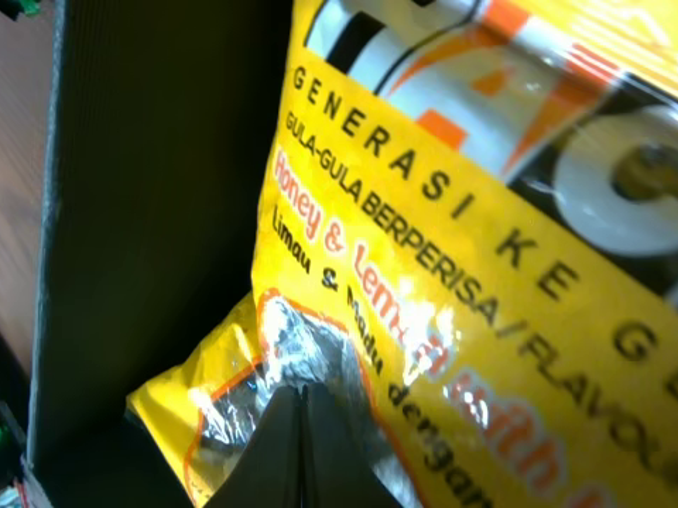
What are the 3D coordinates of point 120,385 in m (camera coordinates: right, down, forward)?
(-0.063, 0.038, 0.126)

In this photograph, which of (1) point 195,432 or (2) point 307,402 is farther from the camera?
(1) point 195,432

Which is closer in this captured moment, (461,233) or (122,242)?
(461,233)

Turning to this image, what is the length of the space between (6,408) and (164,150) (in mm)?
380

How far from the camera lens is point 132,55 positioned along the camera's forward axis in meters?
0.072

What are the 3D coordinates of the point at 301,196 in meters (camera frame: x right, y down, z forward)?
(-0.007, -0.011, 0.085)

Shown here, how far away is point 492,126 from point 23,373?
0.439m

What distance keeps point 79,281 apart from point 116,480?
0.219ft

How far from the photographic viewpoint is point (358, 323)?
8.2 centimetres

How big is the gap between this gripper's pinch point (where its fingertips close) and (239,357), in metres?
0.024

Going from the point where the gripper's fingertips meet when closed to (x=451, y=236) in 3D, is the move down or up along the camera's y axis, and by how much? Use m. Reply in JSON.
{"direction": "up", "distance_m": 0.037}

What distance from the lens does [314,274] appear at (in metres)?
0.087

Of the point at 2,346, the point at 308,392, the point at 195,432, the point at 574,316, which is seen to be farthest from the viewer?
the point at 2,346

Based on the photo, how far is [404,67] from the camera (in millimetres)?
71

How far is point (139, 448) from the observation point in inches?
5.21

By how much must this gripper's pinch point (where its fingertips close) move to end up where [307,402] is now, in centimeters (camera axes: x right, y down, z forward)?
(0.3, -0.7, -1.1)

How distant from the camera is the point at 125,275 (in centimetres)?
10.2

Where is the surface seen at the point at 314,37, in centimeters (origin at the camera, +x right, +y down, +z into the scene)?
(-0.4, -3.7, 7.7)

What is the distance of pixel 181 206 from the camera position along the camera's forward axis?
102mm

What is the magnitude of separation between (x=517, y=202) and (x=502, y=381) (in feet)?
0.085

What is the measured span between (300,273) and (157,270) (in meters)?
0.041

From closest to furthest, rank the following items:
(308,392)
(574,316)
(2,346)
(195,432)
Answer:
(574,316)
(308,392)
(195,432)
(2,346)

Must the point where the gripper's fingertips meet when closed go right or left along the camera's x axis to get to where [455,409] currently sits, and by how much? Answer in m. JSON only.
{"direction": "right", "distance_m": 0.027}

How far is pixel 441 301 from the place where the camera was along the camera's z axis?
2.83 inches

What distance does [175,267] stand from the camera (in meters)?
0.113

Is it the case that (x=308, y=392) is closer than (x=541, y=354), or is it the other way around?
(x=541, y=354)
